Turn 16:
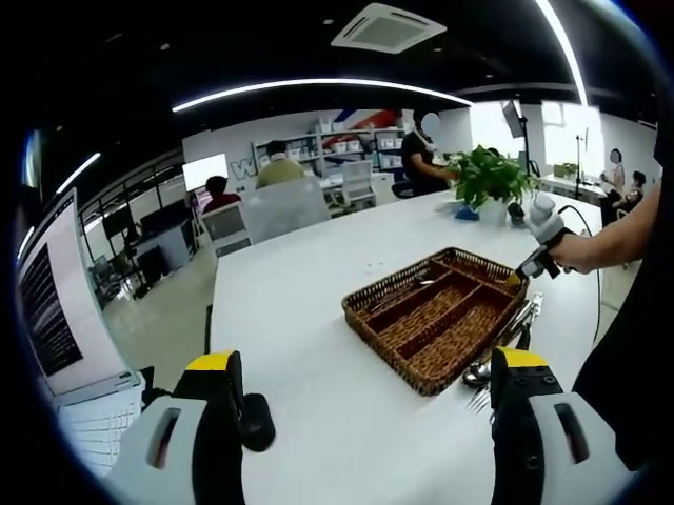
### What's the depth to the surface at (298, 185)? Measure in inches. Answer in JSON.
{"estimate_in": 46}

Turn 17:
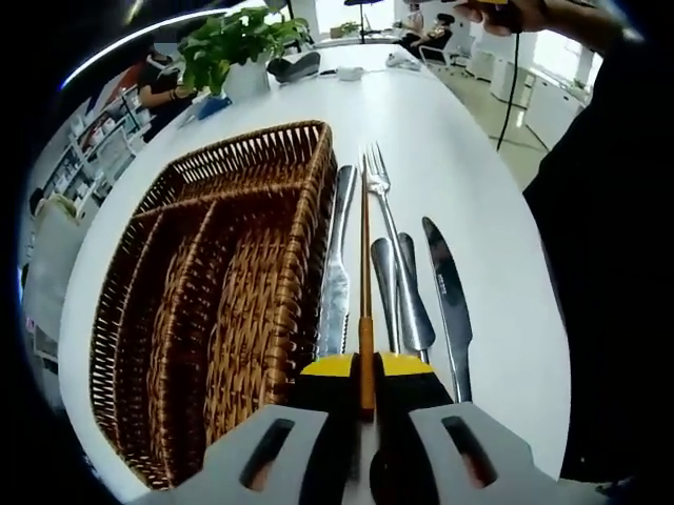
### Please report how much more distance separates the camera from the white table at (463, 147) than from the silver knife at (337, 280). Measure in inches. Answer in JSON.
{"estimate_in": 3}

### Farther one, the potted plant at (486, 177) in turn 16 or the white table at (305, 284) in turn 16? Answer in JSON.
{"estimate": "potted plant"}

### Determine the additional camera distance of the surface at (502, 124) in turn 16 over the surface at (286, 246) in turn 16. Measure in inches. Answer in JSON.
{"estimate_in": 107}

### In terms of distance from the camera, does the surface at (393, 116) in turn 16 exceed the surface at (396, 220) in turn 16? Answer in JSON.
{"estimate": true}

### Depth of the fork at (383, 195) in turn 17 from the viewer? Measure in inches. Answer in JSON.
{"estimate_in": 8}

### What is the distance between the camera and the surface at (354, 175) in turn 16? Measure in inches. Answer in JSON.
{"estimate_in": 109}

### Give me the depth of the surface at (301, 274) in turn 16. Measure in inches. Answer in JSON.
{"estimate_in": 26}

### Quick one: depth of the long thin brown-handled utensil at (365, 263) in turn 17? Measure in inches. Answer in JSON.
{"estimate_in": 6}

